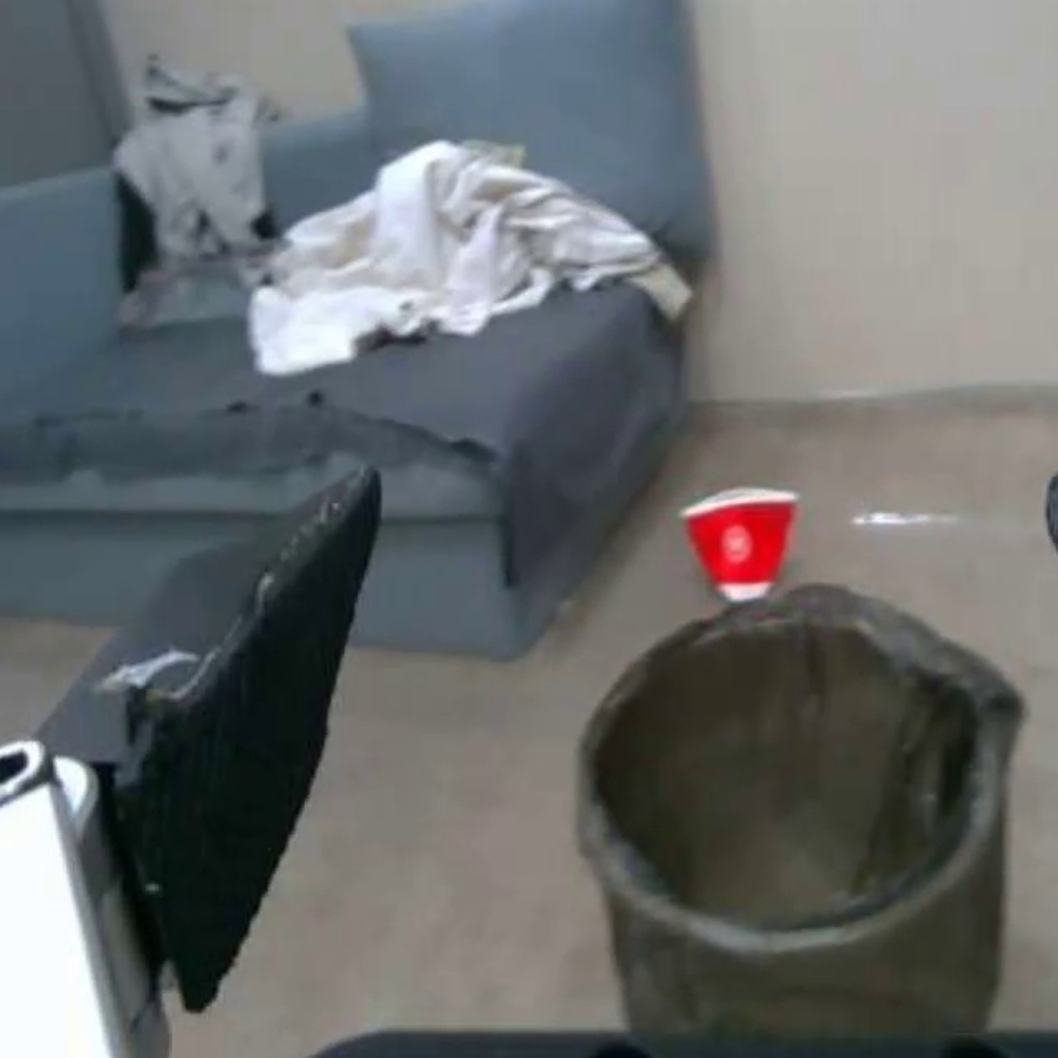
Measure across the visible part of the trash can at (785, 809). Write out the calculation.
Physical size ≈ 23.3 cm
Opposite edges: (578, 806), (1007, 813)
Size in pixels = √((1007 - 578)² + (813 - 806)²) = 429 px
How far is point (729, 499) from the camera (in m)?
1.094
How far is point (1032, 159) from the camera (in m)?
1.364
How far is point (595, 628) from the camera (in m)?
1.115
